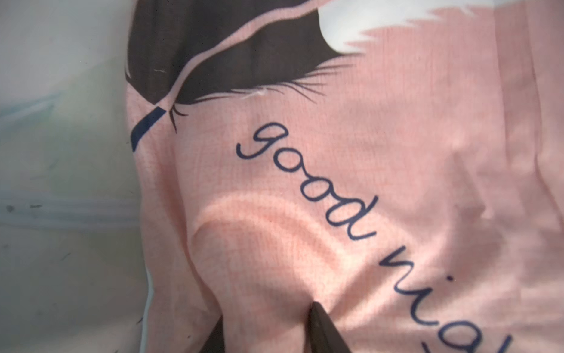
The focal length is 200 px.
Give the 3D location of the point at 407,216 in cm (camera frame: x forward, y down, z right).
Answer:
(9.3, 1.7, 5.7)

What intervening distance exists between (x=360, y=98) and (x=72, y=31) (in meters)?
0.194

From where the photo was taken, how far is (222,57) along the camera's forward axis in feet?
0.367

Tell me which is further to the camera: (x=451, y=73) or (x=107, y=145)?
(x=107, y=145)

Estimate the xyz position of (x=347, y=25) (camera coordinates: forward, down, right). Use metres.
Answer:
(0.106, -0.072, 0.033)

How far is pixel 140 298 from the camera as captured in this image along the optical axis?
119 mm

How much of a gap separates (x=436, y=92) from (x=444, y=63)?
0.044 ft

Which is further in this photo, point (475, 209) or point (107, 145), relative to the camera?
point (107, 145)

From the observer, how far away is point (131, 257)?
4.80 inches

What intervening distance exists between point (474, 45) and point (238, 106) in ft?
0.374

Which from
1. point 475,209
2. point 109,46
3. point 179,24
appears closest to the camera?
point 475,209

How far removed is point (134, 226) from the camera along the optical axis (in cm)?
12.6

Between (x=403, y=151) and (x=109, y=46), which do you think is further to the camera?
(x=109, y=46)

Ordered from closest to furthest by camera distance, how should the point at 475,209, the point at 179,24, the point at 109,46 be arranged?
the point at 475,209 < the point at 179,24 < the point at 109,46

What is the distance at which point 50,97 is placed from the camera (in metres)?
0.121

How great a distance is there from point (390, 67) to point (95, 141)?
17.8cm

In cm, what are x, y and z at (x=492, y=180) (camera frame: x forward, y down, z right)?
(9.2, 0.2, 9.3)

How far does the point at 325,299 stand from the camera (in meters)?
0.103

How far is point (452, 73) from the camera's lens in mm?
99

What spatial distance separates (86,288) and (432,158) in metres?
0.192

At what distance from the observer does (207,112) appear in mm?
109

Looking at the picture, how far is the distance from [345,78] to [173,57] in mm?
100

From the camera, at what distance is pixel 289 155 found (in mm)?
97
